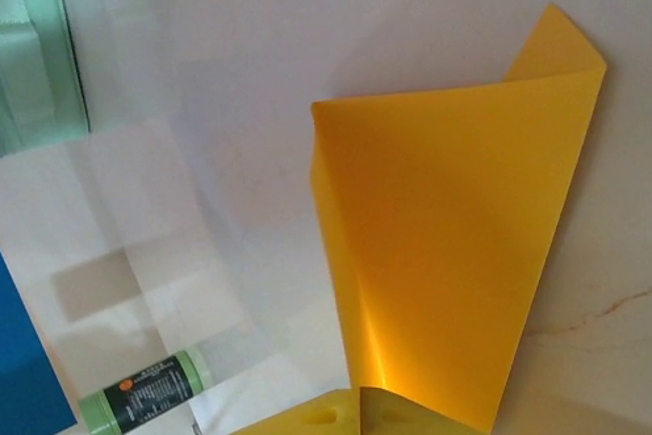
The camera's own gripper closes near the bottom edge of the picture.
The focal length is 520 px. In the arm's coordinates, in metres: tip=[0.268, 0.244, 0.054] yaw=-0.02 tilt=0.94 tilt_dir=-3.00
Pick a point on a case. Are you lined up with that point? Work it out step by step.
Case: pixel (8, 33)
Spot straight below the gripper: (500, 326)
Error right in the image: about -0.437 m
Error up in the image: about -0.014 m, ignoring height (the point only appears above the landing spot because of the viewpoint)
Image right, in the arm's axes = (cos(yaw), sin(yaw)) = (cos(-0.02), sin(-0.02)) = (1.000, -0.020)
Image up, in the arm's axes = (-sin(yaw), cos(yaw)) = (0.020, 1.000)
Move = error right * image right + error up * image up = -0.437 * (1.000, -0.020) + (-0.014) * (0.020, 1.000) = (-0.437, -0.005) m
Goal = tip + move = (0.268, 0.244) + (-0.437, -0.005) = (-0.169, 0.239) m
Distance to move = sqrt((-0.437)^2 + (-0.005)^2) = 0.437 m
Lined up (within 0.02 m)? 0.437 >= 0.02, so no
